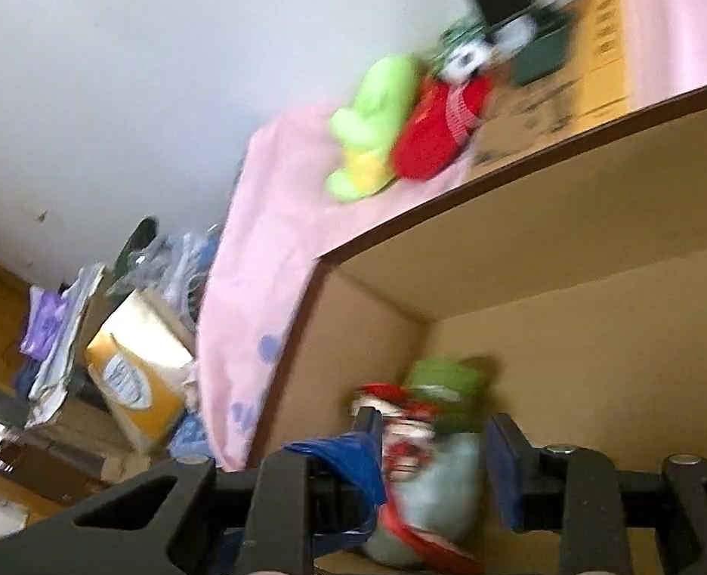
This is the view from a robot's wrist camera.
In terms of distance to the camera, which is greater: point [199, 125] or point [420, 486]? point [199, 125]
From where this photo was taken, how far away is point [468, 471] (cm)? 30.7
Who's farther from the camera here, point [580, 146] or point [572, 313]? point [572, 313]
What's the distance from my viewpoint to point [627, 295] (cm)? 30.5
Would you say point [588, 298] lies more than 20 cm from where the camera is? Yes
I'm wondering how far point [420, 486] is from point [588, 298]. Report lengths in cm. 15.5
